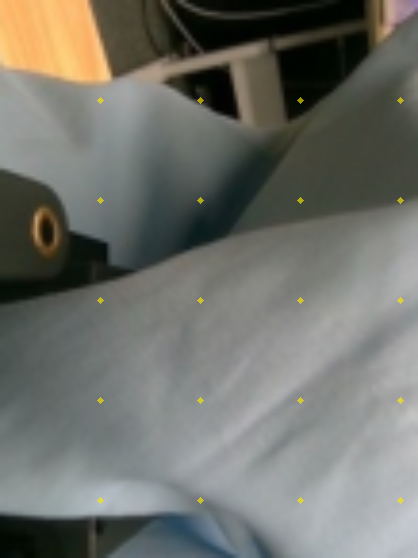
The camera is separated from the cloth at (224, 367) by 0.06 metres.
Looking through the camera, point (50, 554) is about 0.07 metres away.
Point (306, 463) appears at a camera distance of 0.06 metres.
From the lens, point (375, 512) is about 0.06 metres away.
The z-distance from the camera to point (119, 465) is 0.07 metres.
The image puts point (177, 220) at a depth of 0.10 metres.
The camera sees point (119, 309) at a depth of 0.07 metres.
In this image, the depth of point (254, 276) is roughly 0.07 metres.
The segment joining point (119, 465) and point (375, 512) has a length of 0.03 metres.
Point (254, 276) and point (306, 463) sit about 0.02 metres from each other.
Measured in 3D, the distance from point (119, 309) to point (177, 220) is 0.04 metres.
